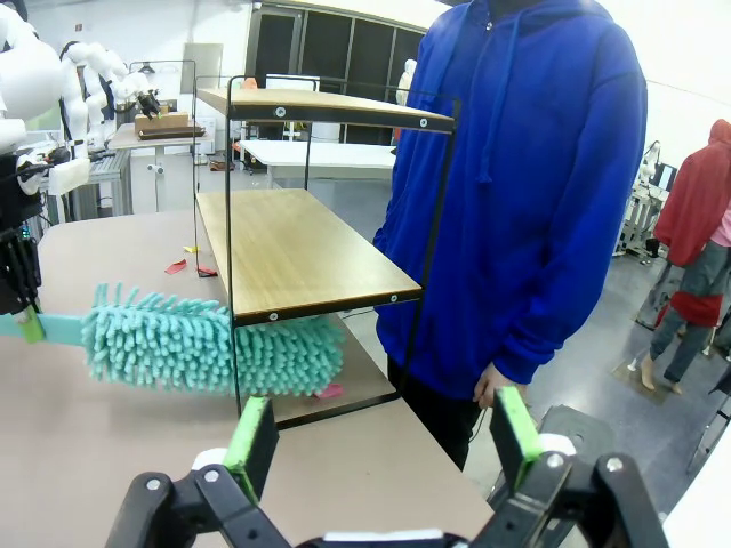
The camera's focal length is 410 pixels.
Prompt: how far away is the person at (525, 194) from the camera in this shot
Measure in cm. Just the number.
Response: 46.8

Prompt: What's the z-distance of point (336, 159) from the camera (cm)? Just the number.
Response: 194.5

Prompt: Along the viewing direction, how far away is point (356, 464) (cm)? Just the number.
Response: 41.6

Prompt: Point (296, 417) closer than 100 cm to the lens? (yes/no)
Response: yes

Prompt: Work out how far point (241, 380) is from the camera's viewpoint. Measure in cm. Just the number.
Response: 41.4

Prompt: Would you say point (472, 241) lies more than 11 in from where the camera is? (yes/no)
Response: yes

